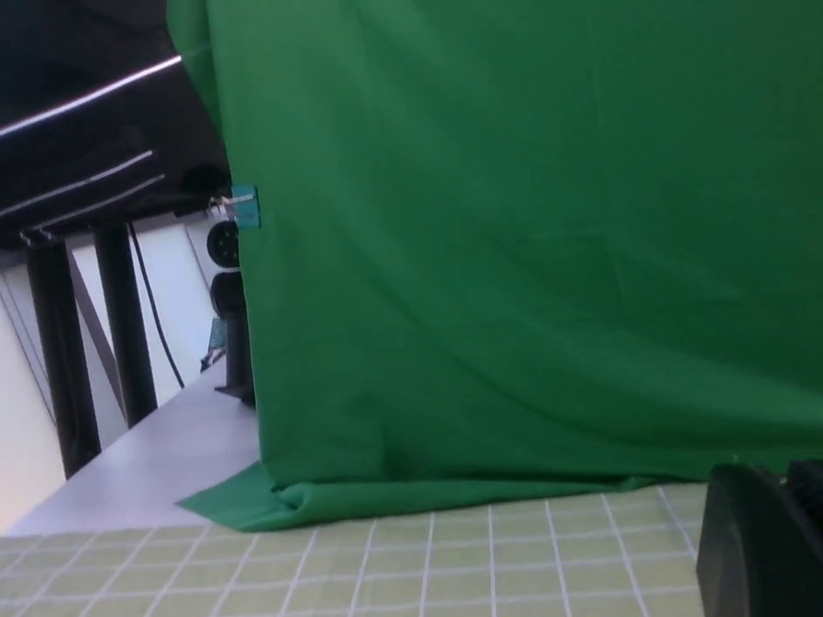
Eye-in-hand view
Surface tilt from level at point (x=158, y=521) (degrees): 0°
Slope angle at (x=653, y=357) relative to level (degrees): 80°
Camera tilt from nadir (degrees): 79°
